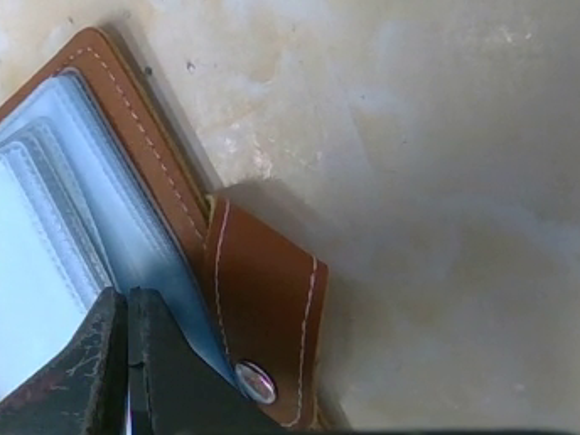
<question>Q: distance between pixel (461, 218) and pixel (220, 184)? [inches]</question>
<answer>1.8</answer>
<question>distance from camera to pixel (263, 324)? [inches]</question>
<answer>5.5</answer>
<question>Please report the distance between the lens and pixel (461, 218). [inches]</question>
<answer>4.8</answer>
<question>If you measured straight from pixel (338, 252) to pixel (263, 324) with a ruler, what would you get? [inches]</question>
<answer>0.8</answer>
